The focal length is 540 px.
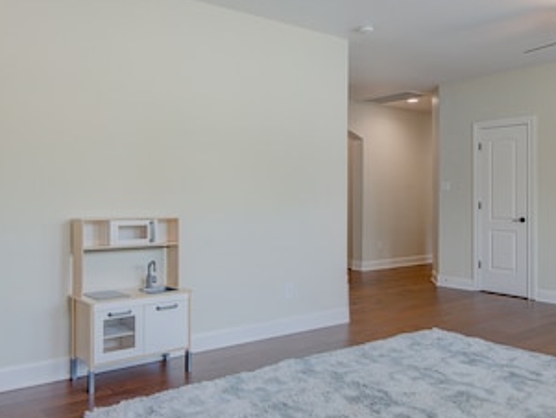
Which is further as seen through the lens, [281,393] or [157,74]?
[157,74]

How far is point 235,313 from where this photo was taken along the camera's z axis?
455 centimetres

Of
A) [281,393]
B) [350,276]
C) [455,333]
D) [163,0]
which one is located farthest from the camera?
[350,276]

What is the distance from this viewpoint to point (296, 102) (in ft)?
16.2

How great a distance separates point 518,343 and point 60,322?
359cm

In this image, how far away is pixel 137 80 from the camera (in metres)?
3.94

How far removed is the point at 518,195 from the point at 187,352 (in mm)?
4605

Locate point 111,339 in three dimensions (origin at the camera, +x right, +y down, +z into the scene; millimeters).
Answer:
(-1071, 831, 3541)

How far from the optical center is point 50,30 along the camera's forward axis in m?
3.54

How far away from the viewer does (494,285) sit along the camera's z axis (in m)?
6.82

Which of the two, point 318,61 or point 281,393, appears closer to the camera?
point 281,393

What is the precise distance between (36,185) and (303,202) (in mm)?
2363

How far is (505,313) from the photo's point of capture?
5.67m

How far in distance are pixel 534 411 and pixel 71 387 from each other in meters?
2.80

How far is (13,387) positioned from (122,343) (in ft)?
2.30

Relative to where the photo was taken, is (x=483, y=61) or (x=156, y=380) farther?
(x=483, y=61)

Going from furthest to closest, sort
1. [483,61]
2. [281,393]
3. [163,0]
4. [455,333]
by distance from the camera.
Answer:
[483,61] → [455,333] → [163,0] → [281,393]

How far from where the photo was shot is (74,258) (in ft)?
11.9

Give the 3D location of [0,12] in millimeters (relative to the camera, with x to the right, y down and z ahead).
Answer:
(-1763, -1258, 3365)

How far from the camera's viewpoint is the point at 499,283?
676 cm

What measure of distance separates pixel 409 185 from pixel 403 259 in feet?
4.20

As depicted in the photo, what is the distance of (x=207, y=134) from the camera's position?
4.35 meters

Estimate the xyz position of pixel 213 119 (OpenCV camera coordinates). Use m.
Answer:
(-0.53, -0.74, 4.37)
